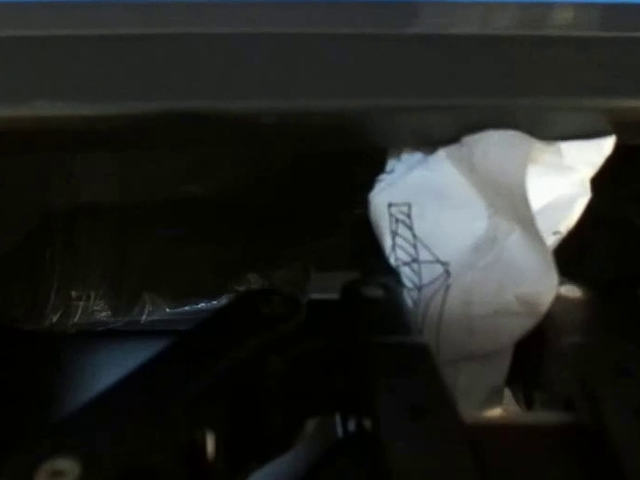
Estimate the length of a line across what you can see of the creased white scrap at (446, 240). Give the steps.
Real span ≈ 3.8 cm
Opposite edges: (368, 210), (559, 283)
Span in the image = √((559 − 368)² + (283 − 210)²) = 204 px
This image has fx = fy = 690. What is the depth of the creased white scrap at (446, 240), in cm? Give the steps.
Distance = focal length × real span / span in the image = 690 × 3.8 / 204 = 12.9 cm
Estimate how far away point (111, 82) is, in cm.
12.6
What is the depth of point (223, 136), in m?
0.133
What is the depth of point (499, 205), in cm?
13.1
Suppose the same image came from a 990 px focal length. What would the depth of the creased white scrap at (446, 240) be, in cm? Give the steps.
Distance = focal length × real span / span in the image = 990 × 3.8 / 204 = 18.4 cm
